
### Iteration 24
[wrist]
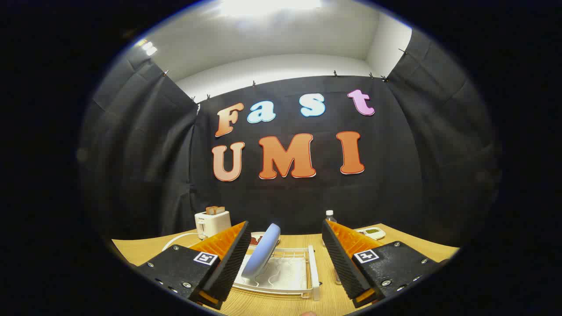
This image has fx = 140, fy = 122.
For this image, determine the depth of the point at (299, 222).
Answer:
about 29.2 inches
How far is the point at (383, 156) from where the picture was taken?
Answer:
about 29.3 inches
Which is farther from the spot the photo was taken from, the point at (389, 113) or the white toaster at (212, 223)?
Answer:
the point at (389, 113)

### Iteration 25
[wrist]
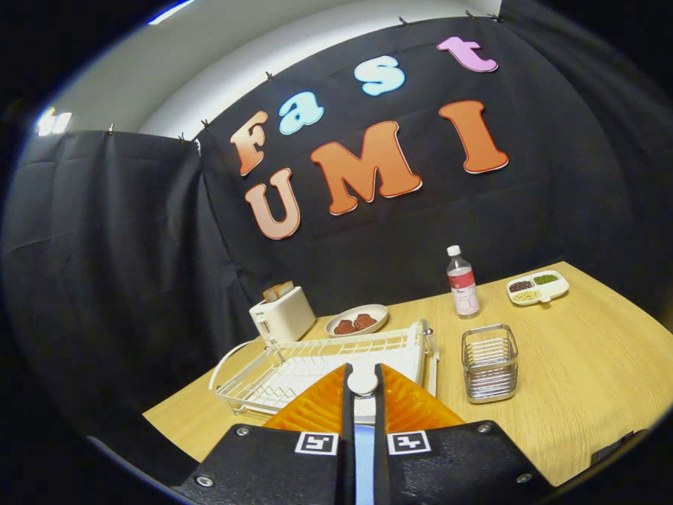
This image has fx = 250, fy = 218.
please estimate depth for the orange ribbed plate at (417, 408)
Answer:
about 3.3 inches
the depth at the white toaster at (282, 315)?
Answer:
about 26.8 inches

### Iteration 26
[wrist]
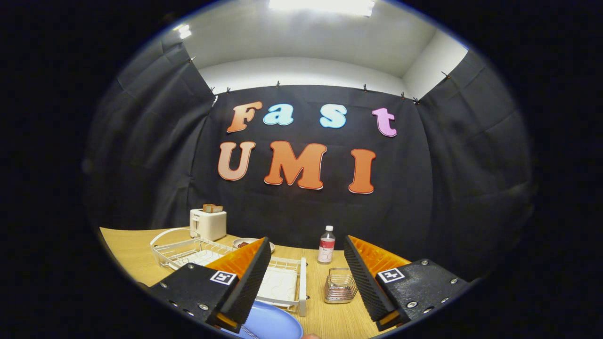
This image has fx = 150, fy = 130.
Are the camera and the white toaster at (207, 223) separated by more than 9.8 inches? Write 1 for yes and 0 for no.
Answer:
1
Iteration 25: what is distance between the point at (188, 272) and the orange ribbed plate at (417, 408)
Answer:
about 45.7 inches
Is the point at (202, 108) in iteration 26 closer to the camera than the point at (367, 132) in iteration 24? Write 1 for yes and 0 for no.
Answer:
0
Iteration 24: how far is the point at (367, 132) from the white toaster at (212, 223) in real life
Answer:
about 40.6 inches
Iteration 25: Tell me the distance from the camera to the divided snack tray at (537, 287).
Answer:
about 17.9 inches
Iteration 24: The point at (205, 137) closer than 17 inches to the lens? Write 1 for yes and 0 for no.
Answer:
0
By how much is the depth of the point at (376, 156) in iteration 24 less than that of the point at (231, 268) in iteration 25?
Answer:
14.9 inches
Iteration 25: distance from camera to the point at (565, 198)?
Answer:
about 20.8 inches
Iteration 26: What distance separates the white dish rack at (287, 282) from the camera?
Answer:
about 12.6 inches
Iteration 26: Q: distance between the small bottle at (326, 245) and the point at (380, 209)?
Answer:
about 17.9 inches
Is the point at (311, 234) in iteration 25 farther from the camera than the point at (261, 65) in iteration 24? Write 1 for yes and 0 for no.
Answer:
0
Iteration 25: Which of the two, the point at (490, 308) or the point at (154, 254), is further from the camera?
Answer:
the point at (154, 254)
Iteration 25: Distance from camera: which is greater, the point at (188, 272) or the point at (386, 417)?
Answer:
the point at (188, 272)
